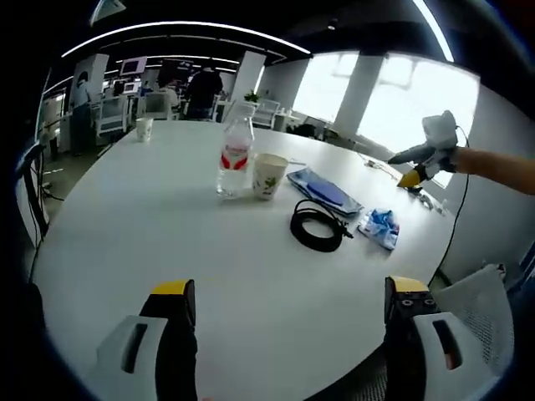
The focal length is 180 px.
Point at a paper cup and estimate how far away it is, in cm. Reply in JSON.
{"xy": [269, 175], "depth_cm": 33.5}
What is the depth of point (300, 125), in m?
2.734
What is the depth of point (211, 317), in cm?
14.6
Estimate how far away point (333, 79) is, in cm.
296.7
